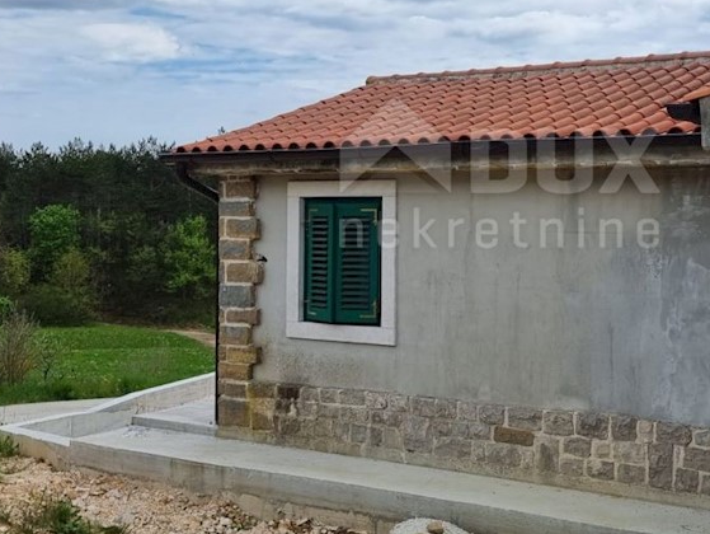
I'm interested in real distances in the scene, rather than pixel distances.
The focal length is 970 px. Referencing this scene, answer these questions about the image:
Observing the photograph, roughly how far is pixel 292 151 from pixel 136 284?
109ft

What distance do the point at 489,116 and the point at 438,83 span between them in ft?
8.18

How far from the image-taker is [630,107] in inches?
335

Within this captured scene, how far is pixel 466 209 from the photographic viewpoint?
9074 mm

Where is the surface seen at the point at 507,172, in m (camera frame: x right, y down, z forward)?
(1.40, -0.87, 8.76)

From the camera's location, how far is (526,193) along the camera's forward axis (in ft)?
28.5

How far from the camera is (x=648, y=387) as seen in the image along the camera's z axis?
806 cm

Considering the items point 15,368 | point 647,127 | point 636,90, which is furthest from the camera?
point 15,368

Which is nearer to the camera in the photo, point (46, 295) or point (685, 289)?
point (685, 289)

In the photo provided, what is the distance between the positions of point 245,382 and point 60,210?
33828 mm

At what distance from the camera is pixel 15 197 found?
45.6 meters

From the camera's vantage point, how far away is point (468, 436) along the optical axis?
30.1ft

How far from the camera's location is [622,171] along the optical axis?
26.4 ft

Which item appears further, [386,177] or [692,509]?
[386,177]

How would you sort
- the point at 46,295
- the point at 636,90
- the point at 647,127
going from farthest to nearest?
the point at 46,295 → the point at 636,90 → the point at 647,127

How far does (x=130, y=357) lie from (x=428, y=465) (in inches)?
700

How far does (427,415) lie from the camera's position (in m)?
9.44

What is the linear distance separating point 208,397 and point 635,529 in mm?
8394

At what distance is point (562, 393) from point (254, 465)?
304 centimetres

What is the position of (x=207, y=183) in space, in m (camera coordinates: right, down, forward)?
(-1.70, -1.00, 11.76)

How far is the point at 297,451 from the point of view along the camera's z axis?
10.3 m

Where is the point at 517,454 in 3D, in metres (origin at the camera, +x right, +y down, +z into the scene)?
(1.48, 1.69, 8.83)

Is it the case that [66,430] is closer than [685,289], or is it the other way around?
[685,289]
